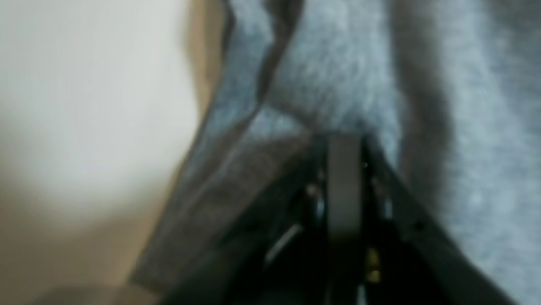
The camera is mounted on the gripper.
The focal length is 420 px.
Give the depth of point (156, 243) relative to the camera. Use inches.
It's roughly 4.8 inches from the lens.
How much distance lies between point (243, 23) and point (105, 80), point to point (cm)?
My estimate is 4.3 centimeters.
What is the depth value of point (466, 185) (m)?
0.108 meters or so.
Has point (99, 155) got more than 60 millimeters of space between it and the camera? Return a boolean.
true
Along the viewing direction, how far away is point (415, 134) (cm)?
About 11.8 centimeters from the camera.
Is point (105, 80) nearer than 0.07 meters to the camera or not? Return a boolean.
false
